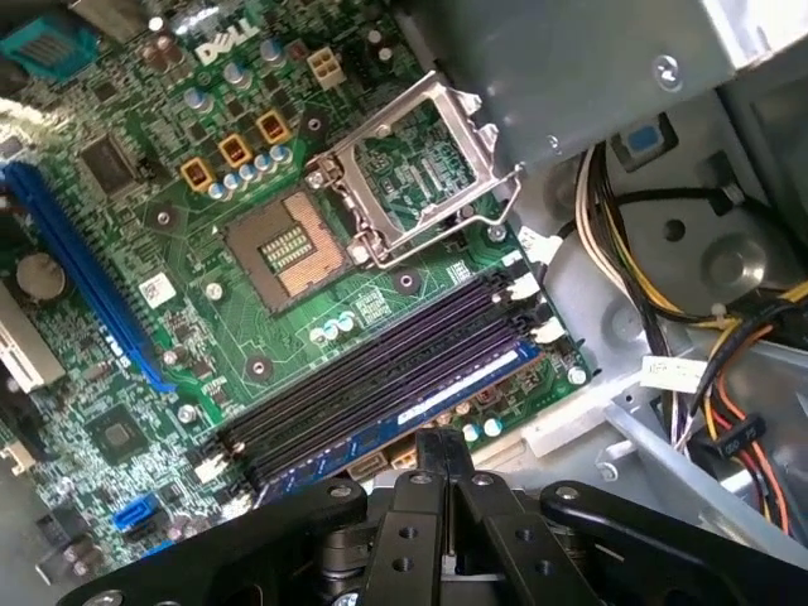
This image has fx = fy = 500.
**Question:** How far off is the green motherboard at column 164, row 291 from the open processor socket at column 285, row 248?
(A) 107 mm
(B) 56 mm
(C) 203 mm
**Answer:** B

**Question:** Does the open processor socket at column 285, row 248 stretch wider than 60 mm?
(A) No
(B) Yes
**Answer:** A

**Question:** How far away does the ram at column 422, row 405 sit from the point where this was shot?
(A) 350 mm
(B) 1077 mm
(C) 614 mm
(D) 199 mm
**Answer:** D

